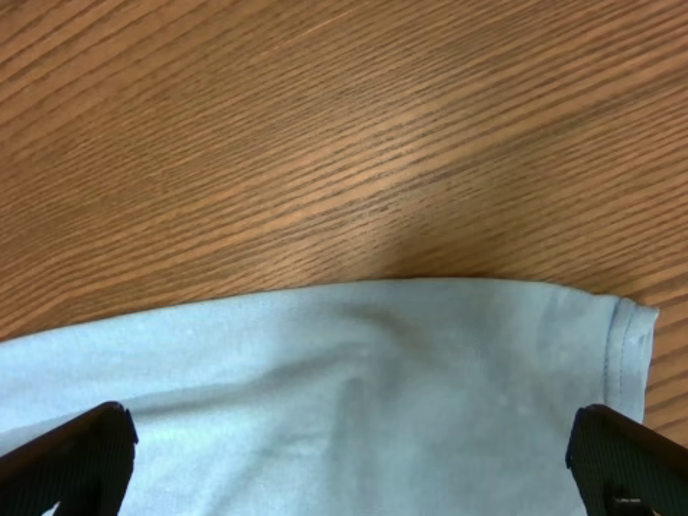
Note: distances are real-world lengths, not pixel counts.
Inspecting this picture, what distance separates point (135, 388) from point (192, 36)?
17.9 centimetres

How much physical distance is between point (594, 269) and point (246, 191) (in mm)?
167

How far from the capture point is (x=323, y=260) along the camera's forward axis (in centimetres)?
22.7

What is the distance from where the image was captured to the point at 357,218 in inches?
8.80

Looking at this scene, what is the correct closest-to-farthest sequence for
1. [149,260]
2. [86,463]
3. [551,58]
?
[86,463] < [551,58] < [149,260]

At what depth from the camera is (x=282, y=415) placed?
23.1 cm

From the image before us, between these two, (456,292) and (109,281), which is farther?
(109,281)

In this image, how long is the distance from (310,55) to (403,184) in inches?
3.00

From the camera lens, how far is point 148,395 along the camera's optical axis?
24.1 centimetres

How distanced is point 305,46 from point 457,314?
0.15 m

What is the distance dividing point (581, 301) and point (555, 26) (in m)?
0.12

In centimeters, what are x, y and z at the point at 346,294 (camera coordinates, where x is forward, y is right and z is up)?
(22.6, 0.1, -1.7)

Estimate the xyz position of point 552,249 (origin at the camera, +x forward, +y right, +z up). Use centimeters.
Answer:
(21.1, 9.5, 0.4)

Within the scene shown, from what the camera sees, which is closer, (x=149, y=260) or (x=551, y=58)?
(x=551, y=58)

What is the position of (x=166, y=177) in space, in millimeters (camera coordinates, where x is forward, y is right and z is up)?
(237, -89, 41)

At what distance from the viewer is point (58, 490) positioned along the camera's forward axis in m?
0.07

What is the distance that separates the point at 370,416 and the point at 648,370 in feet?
0.42

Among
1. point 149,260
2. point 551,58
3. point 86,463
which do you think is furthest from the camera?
point 149,260

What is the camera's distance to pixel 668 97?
20.1 centimetres

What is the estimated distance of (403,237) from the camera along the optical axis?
0.725 feet

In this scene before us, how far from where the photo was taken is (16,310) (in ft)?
0.83

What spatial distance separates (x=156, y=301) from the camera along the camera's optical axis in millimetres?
241

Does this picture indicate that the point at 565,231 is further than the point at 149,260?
No
